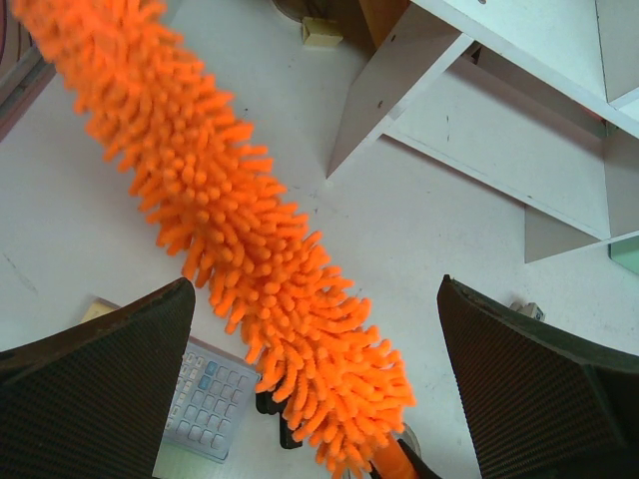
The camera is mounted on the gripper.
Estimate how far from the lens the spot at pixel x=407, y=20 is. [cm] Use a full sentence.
The spot at pixel x=407, y=20 sits 39.7 centimetres from the camera.
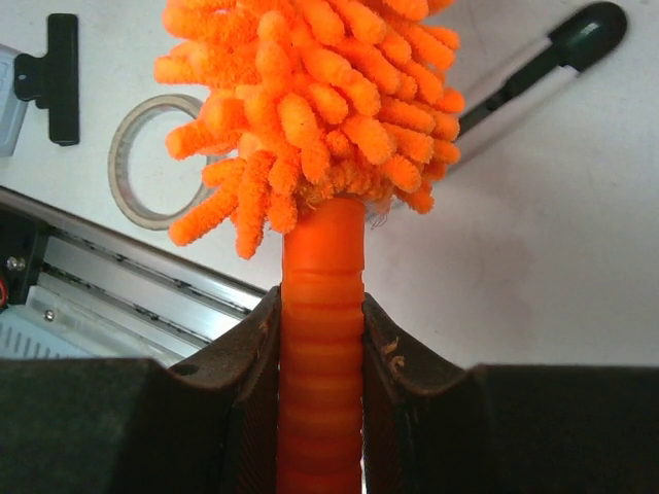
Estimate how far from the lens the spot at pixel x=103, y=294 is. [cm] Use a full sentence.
The spot at pixel x=103, y=294 sits 30.5 centimetres from the camera.
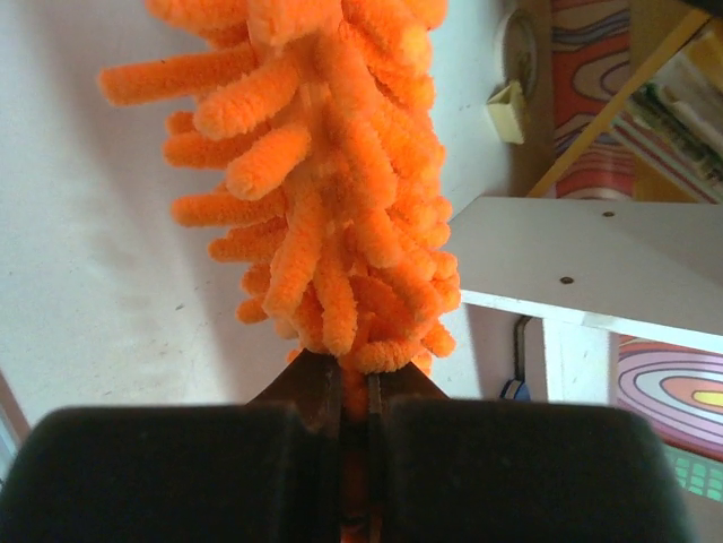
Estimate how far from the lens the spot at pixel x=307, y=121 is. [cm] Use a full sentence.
The spot at pixel x=307, y=121 sits 9.2 centimetres from the camera.
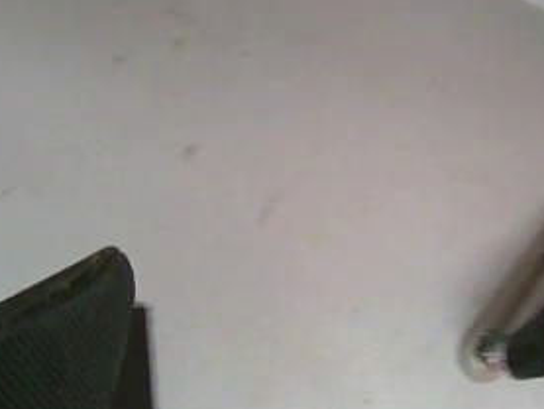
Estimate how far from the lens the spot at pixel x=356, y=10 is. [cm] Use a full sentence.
The spot at pixel x=356, y=10 sits 49.9 centimetres from the camera.
